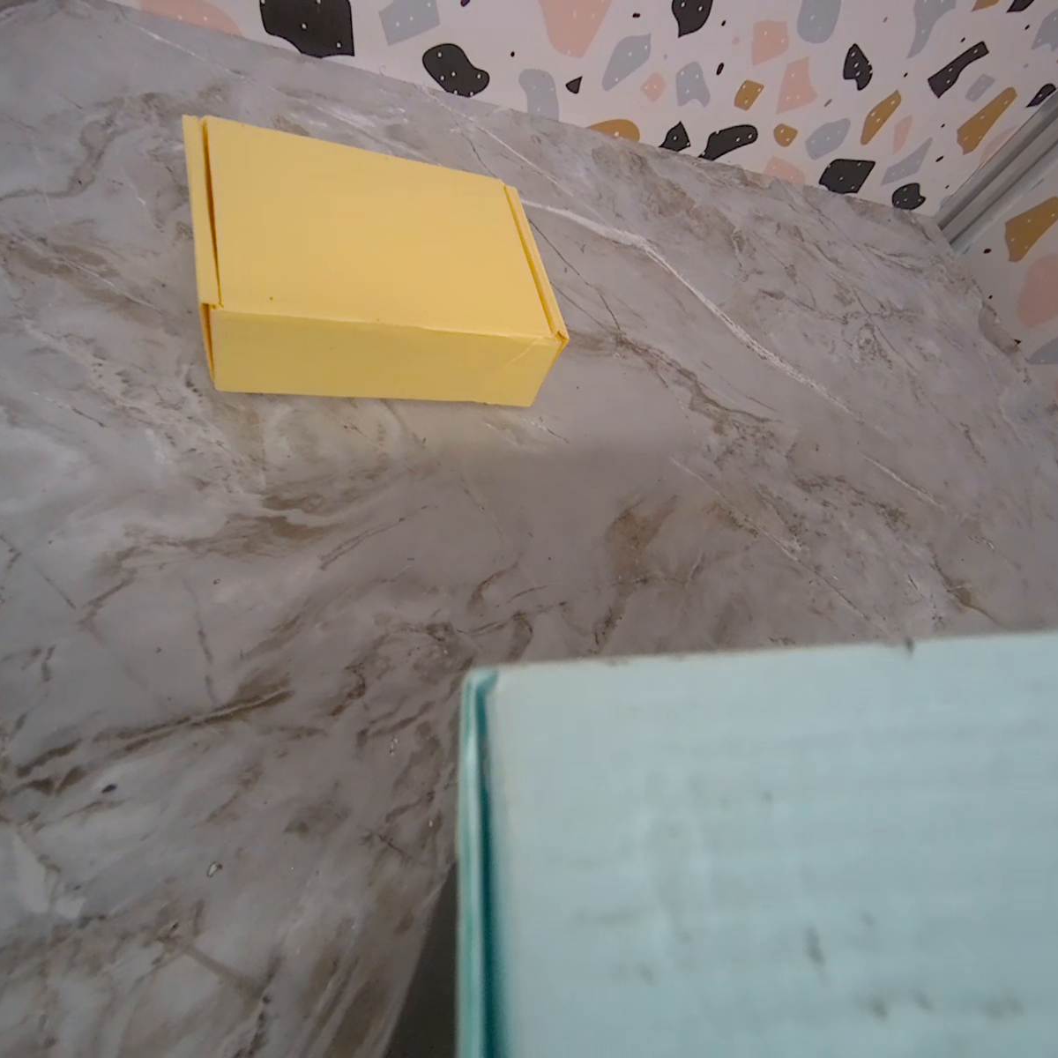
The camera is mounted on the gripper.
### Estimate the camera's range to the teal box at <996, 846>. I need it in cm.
Approx. 6 centimeters.

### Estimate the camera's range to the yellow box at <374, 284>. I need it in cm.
Approx. 25 centimeters.

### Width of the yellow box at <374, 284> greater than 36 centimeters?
No.

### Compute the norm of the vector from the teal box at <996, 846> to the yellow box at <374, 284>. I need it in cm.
Approx. 25 centimeters.

